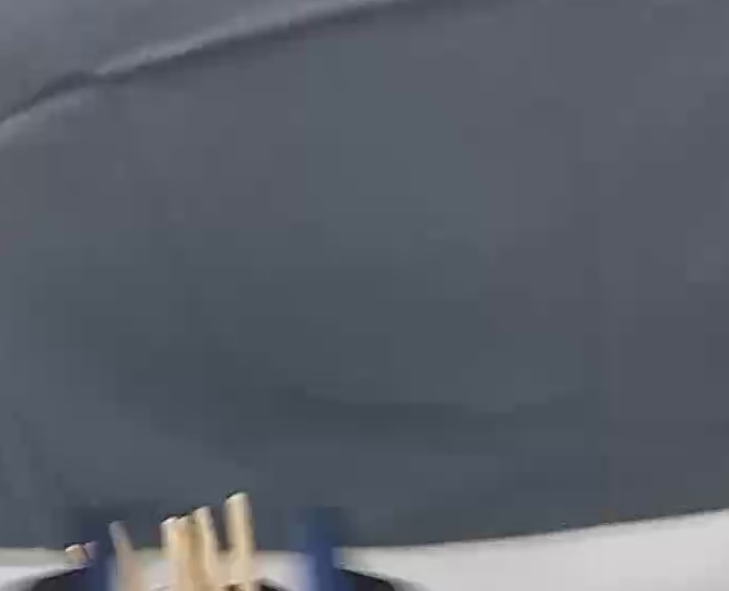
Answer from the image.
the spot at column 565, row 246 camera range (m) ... 0.305
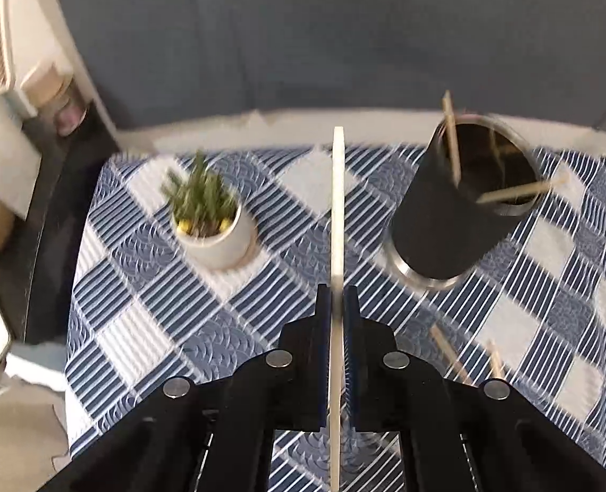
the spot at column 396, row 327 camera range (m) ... 0.325
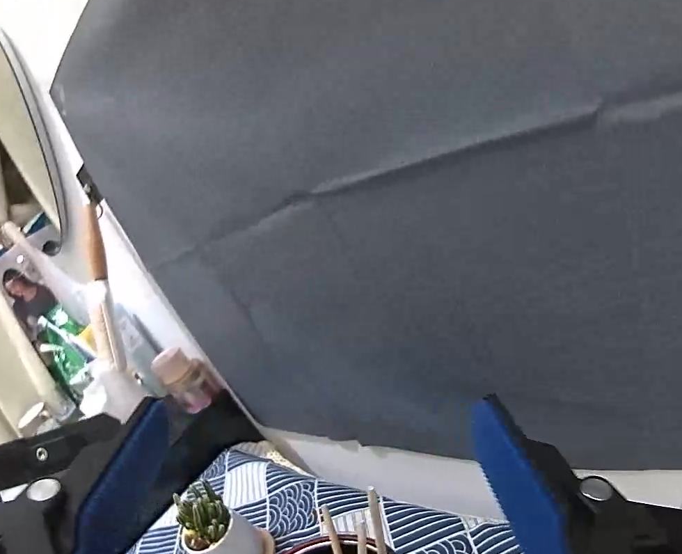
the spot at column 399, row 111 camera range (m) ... 0.240
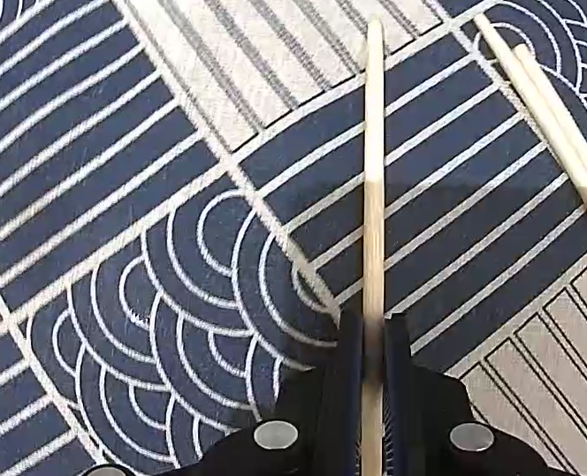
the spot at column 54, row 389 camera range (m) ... 0.128
